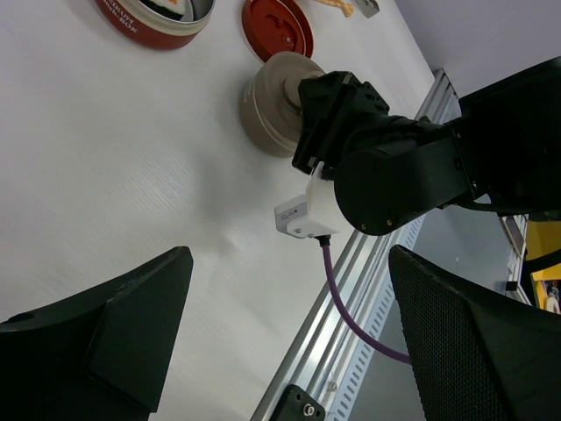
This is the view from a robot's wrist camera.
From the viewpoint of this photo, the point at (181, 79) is 15.0 inches away.
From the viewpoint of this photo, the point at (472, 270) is 30.1 inches away.
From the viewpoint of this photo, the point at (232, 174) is 16.0 inches away.
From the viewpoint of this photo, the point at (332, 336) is 18.4 inches away.
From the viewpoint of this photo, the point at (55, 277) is 11.0 inches away.
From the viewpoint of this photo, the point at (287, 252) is 17.4 inches away.
